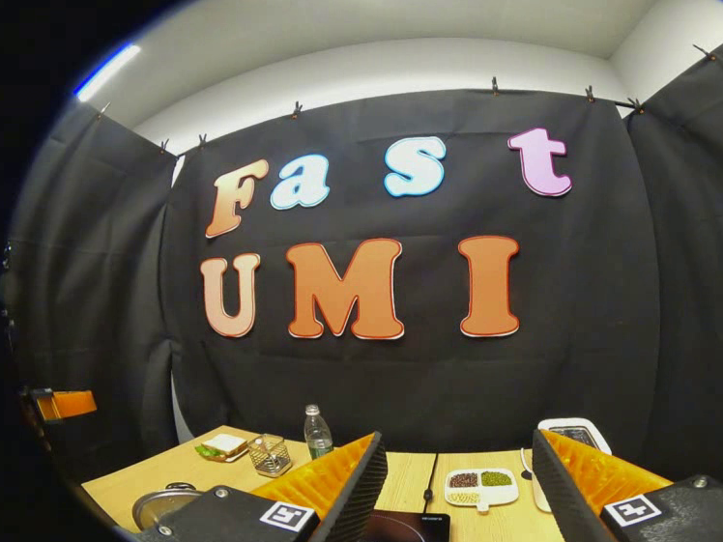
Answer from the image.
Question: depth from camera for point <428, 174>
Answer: 87.0 cm

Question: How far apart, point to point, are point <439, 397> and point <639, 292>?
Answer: 70.0 cm

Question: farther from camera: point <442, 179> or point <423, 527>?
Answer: Point <442, 179>

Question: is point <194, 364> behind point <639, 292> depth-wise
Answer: Yes

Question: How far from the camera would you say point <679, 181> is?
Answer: 50.5 cm

